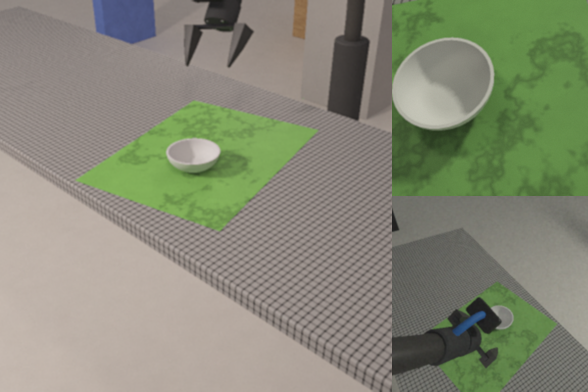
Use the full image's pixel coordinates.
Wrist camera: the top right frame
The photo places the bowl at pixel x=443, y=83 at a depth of 29.0 cm.
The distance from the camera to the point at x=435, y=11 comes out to 34.4 cm.
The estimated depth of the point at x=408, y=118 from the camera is 24.8 cm.
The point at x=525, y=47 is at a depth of 30.0 cm.
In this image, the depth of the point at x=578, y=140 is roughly 24.8 cm.
